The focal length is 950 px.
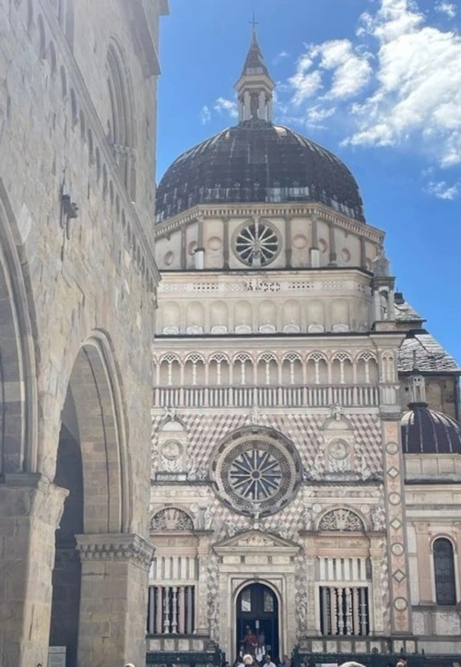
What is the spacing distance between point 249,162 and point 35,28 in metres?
29.8

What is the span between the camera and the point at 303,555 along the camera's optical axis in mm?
32125

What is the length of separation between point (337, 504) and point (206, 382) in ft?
20.5

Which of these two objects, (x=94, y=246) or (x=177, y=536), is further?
(x=177, y=536)

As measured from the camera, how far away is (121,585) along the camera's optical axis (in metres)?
15.4

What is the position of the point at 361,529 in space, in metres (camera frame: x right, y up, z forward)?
(4.45, -6.62, 32.31)

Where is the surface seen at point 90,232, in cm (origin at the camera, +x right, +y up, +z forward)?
(-200, 145, 1370)

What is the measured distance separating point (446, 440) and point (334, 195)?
1112 cm

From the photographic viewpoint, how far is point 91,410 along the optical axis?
50.7 feet

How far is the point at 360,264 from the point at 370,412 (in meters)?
7.71

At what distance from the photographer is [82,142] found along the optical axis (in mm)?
13195

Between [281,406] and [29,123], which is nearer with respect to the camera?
[29,123]

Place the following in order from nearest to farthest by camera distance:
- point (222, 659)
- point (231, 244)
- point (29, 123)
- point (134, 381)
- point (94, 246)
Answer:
point (29, 123)
point (94, 246)
point (134, 381)
point (222, 659)
point (231, 244)

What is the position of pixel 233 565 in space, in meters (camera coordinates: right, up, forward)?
(0.11, -7.83, 32.19)

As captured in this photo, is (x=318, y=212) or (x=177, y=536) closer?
(x=177, y=536)

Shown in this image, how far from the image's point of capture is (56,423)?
11766 millimetres

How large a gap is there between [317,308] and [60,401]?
2422cm

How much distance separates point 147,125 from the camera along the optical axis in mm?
19359

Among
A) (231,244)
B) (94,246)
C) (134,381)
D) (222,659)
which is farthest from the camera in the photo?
(231,244)

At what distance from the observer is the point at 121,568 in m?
15.5

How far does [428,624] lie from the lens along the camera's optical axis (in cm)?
3278

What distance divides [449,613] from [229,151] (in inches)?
814

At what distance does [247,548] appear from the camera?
32.3 m
